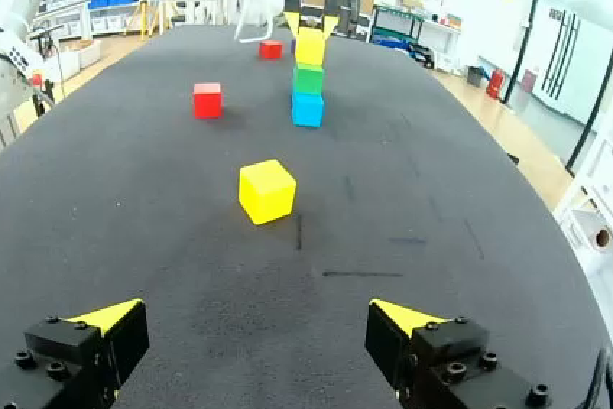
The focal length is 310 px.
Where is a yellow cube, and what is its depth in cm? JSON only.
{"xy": [266, 185], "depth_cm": 20.4}
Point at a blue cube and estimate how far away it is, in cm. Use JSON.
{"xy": [305, 106], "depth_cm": 32.1}
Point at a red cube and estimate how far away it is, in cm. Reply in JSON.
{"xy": [208, 93], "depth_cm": 31.7}
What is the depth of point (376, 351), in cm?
9.6
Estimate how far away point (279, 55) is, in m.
0.53
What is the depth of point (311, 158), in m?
0.28
